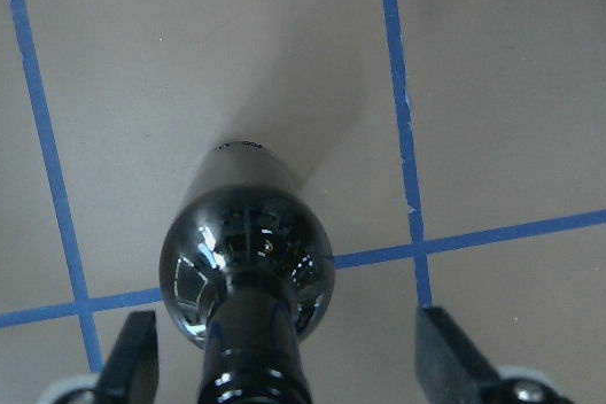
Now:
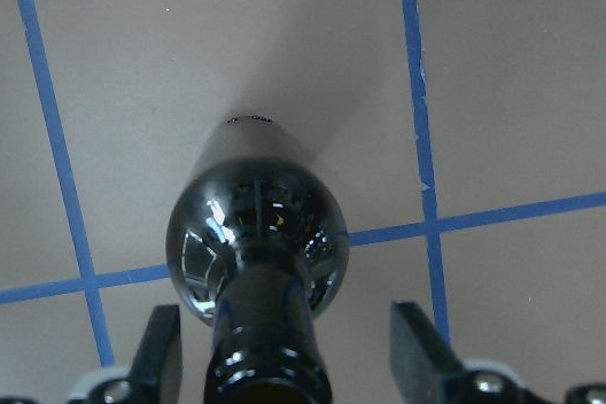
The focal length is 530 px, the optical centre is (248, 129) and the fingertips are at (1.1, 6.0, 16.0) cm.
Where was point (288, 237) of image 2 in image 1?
[276, 262]
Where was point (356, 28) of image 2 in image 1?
[342, 56]
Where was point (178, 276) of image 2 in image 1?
[171, 300]
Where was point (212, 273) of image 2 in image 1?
[204, 297]
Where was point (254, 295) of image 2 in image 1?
[243, 318]
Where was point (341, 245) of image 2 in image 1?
[327, 268]
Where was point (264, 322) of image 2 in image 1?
[252, 344]
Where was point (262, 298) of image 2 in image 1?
[250, 321]
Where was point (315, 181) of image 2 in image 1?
[302, 208]
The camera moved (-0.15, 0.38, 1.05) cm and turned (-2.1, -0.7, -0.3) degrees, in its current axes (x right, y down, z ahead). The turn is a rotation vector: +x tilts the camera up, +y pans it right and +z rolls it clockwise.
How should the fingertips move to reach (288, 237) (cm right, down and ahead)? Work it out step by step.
In image 1: (276, 262)
Lens distortion: small
With the camera's turn undone = (276, 262) rotated by (2.1, 0.7, 0.3) degrees = (282, 242)
Disparity in x = 282 - 288 = -6 px, too small to triangulate
Depth ≈ 18.8 cm
Right of the camera = (x - centre x) * depth / focal length = (288 - 248) * 18.8 / 530 = 1.4 cm
Down from the camera = (y - centre y) * depth / focal length = (237 - 129) * 18.8 / 530 = 3.8 cm
Offset = (right, down, depth) - fingertips = (1.4, 3.8, 18.8) - (1.1, 6.0, 16.0) = (0.3, -2.2, 2.8) cm
Between the fingers? no
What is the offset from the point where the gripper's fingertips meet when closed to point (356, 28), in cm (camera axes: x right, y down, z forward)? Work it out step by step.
In image 1: (342, 56)
Lens distortion: small
With the camera's turn undone = (342, 56) rotated by (2.1, 0.7, 0.3) degrees = (350, 36)
Disparity in y = 36 - 28 = 8 px, too small to triangulate
Depth ≈ 34.1 cm
Right of the camera = (x - centre x) * depth / focal length = (356 - 248) * 34.1 / 530 = 6.9 cm
Down from the camera = (y - centre y) * depth / focal length = (28 - 129) * 34.1 / 530 = -6.5 cm
Offset = (right, down, depth) - fingertips = (6.9, -6.5, 34.1) - (1.1, 6.0, 16.0) = (5.8, -12.5, 18.1) cm
Between the fingers? no
